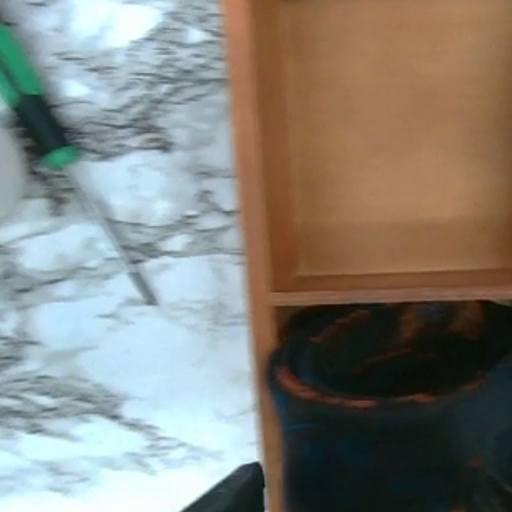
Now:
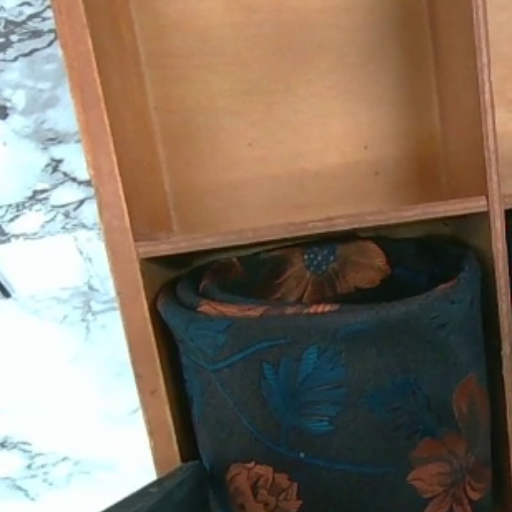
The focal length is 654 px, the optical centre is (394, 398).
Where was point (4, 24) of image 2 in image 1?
[176, 71]
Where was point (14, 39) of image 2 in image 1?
[183, 84]
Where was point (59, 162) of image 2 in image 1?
[207, 193]
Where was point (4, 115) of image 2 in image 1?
[168, 149]
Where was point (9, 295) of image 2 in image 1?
[153, 302]
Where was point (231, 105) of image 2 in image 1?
[362, 158]
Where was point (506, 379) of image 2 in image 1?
out of view
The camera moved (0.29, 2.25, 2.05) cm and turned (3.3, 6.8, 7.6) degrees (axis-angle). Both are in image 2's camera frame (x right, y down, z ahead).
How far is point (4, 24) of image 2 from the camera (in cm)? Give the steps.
Match in image 1: (176, 71)
Lens distortion: too large to triangulate
Depth by eye ~ 17.2 cm
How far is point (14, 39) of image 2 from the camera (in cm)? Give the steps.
Match in image 1: (183, 84)
Lens distortion: too large to triangulate
Depth by eye ~ 17.3 cm
